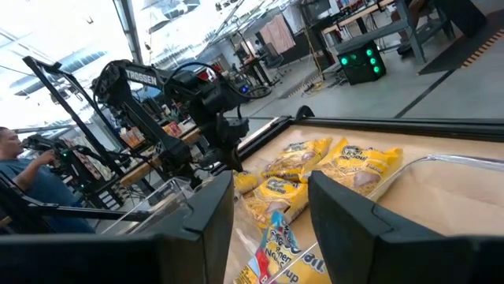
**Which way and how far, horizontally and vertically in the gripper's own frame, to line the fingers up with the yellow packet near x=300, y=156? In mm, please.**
right: 86 millimeters; down: 150 millimeters

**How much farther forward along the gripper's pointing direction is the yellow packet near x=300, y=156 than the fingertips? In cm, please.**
37 centimeters

